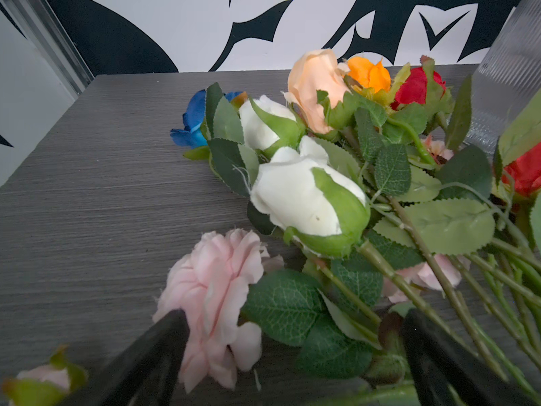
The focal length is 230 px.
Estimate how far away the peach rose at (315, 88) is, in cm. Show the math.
Actual size ≈ 5.0 cm
Edges: (304, 118), (331, 50)
Size in pixels = √((331 - 304)² + (118 - 50)²) = 73 px
Distance from the camera = focal length × actual size / size in pixels = 230 × 5.0 / 73 = 15.8 cm
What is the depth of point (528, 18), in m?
0.188
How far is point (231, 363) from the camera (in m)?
0.113
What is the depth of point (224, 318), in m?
0.105
